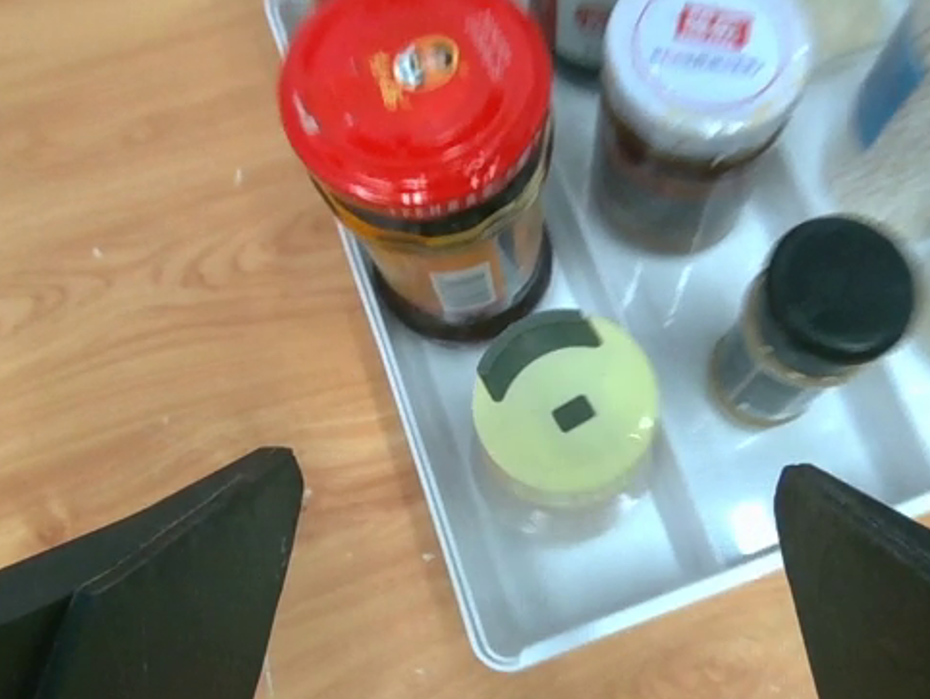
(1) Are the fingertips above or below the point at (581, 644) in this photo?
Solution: Above
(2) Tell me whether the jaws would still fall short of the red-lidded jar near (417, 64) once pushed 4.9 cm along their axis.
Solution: Yes
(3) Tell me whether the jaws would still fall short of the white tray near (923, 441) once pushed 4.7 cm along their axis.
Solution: Yes
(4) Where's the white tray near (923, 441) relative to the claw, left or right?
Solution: Right
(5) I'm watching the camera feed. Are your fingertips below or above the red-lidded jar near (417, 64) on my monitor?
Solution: Below
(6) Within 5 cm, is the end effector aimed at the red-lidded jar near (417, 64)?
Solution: Yes
